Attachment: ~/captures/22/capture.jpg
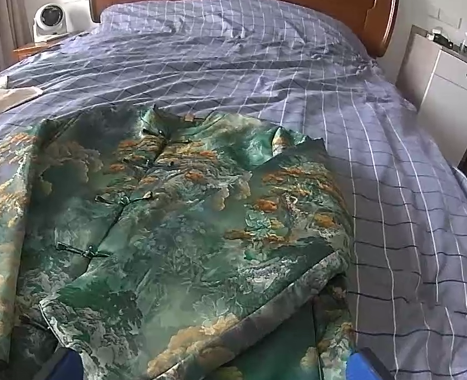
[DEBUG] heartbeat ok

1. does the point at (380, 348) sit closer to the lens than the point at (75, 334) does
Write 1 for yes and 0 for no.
0
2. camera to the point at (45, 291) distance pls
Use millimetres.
263
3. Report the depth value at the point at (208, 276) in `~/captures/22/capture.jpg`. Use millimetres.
278
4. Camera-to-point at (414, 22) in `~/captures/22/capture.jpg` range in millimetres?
1577
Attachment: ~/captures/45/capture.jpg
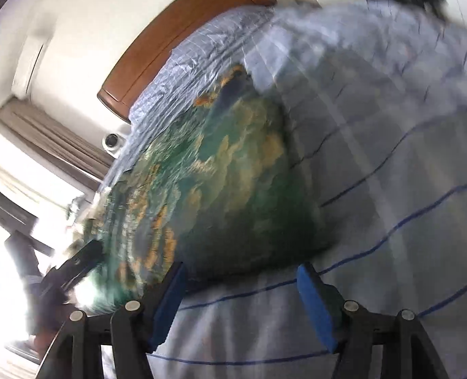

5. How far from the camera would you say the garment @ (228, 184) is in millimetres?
138
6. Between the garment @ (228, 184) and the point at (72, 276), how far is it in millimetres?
193
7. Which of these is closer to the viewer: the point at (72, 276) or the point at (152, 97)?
point at (72, 276)
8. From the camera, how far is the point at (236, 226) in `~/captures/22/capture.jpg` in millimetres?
333
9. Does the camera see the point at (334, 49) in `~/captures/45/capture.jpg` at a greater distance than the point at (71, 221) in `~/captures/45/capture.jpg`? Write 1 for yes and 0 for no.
0
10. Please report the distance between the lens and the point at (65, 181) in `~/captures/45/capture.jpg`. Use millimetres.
1805
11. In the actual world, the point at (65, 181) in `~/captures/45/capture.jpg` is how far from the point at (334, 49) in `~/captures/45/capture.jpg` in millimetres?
2610
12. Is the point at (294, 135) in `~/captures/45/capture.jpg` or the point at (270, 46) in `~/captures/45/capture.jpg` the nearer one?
point at (294, 135) in `~/captures/45/capture.jpg`
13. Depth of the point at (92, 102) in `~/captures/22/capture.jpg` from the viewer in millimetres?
660
